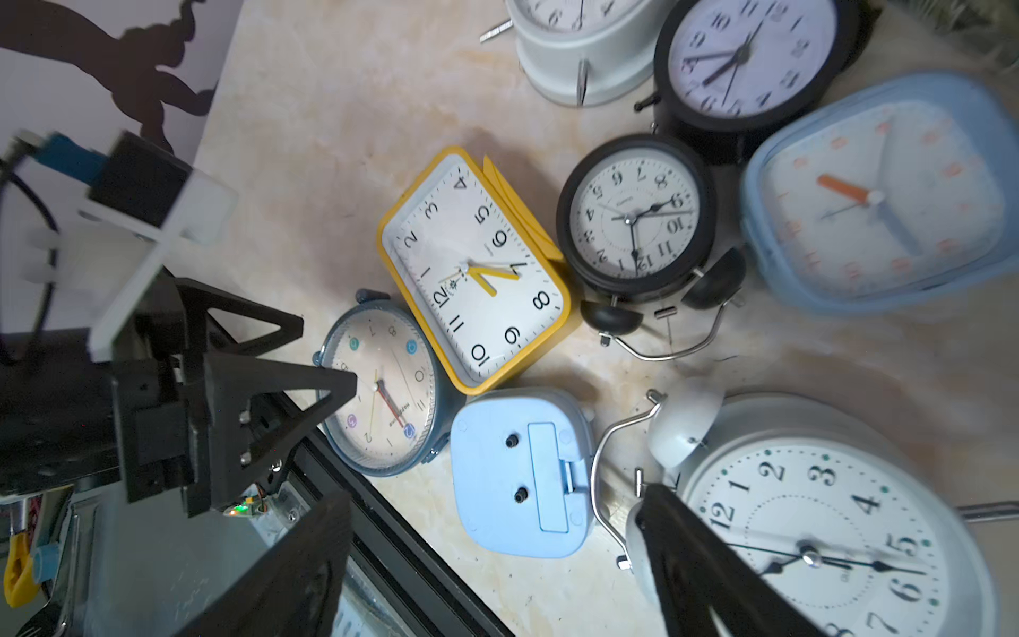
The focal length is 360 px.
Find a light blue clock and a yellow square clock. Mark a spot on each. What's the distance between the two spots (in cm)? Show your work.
Light blue clock: at (387, 432), depth ≈ 27.6 cm
Yellow square clock: at (475, 264), depth ≈ 25.4 cm
Gap across the image ≈ 13.8 cm
Depth gap = 27.6 - 25.4 = 2.2 cm
Distance = √(gap across the image² + depth gap²) = √(13.8² + 2.2²) = 14.0 cm
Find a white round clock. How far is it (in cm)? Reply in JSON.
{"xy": [585, 43], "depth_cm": 21.4}
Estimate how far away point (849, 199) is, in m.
0.17
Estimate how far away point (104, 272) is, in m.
0.16
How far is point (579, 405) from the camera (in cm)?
23.5
